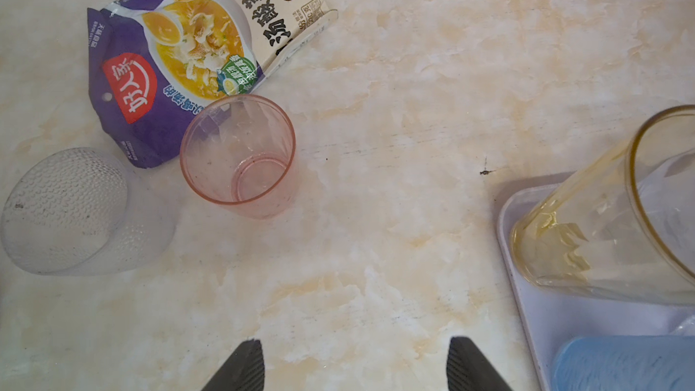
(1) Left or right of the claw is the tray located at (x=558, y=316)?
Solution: right
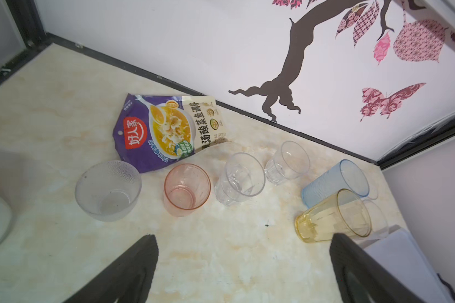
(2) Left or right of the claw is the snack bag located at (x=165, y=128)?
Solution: left
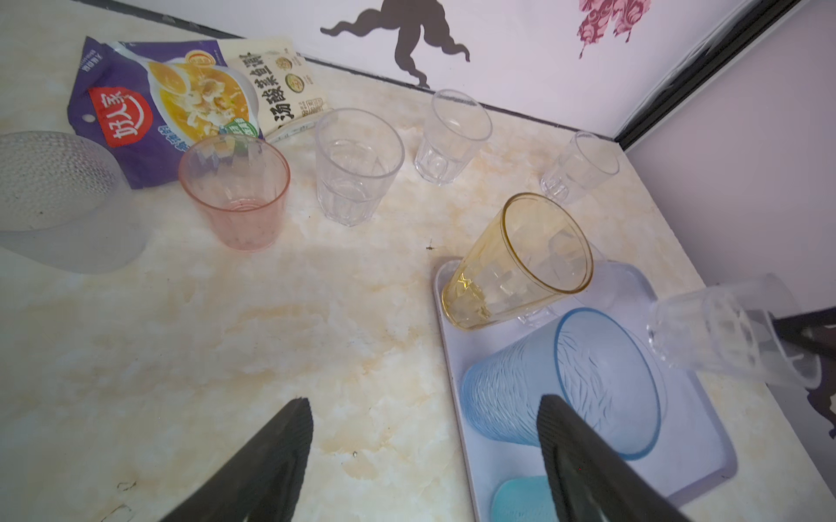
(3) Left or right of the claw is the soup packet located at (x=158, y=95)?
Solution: left
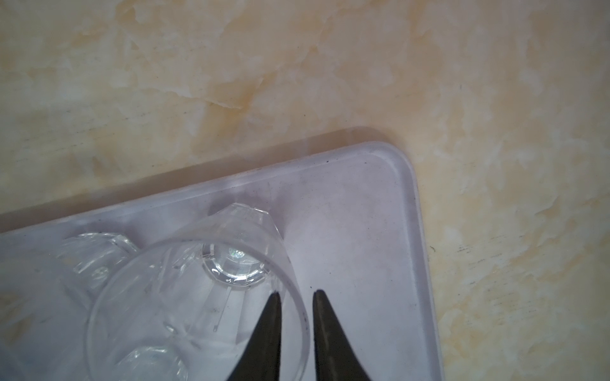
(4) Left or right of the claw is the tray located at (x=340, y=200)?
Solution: right
